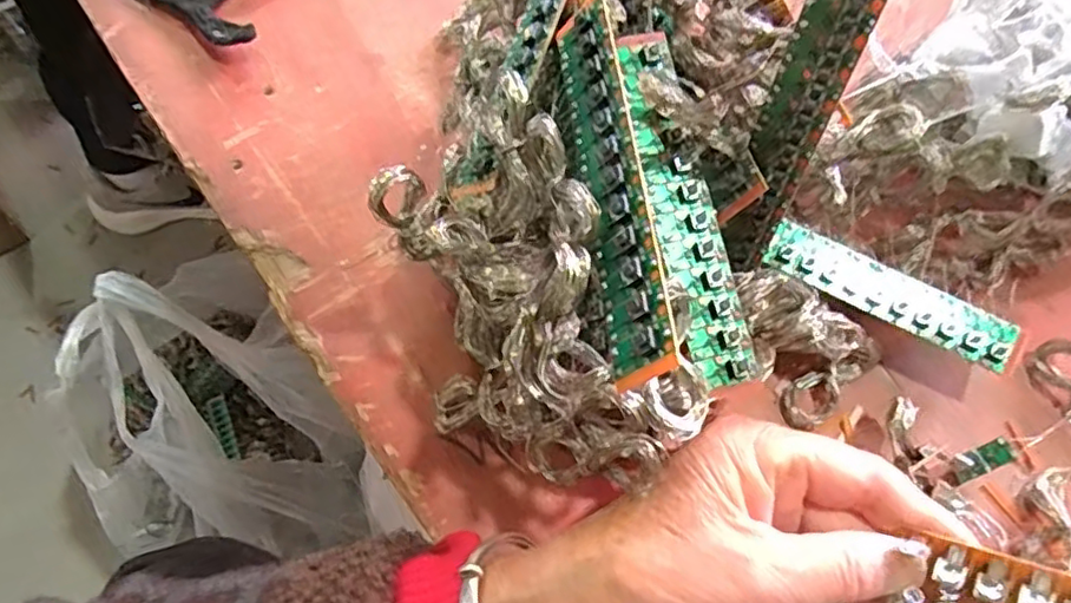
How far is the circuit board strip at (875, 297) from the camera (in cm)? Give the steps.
Edge pixels: (770, 241), (1013, 352)
Real size: about 11.0 cm
Size in pixels = sqrt((1013 - 770)^2 + (352 - 241)^2) = 267 px
Focal length: about 700 px
Depth = focal length * real size / size in pixels = 700 * 11.0 / 267 = 28.8 cm
